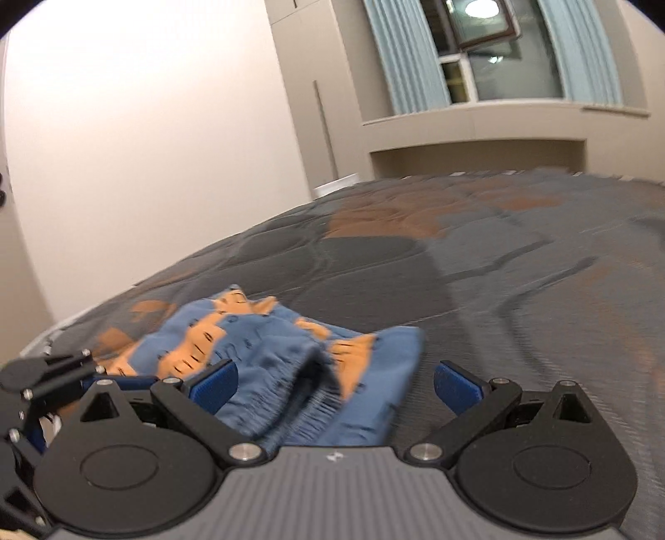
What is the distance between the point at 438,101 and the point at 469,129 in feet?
1.893

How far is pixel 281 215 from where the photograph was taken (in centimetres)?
102.0

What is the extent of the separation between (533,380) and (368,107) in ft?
6.971

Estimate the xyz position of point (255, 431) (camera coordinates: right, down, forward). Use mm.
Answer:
(-42, 74, 144)

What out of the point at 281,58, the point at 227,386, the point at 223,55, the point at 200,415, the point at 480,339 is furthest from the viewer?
the point at 281,58

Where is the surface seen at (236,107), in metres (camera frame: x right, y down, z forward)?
(-0.644, -1.175, 1.670)

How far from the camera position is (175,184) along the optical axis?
1.460m

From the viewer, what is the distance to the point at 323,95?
1.831 metres

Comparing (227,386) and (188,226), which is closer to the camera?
(227,386)

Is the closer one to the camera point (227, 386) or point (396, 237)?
point (227, 386)

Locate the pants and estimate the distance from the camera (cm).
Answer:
[291, 366], 17.3 cm

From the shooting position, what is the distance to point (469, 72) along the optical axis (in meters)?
1.768

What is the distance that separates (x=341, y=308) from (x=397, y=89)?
226.8cm

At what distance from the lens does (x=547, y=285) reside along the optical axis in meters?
0.281

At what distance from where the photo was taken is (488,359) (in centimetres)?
20.7

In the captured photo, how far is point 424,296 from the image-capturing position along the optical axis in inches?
12.61

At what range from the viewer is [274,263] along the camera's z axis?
1.771ft

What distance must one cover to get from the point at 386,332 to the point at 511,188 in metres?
0.801
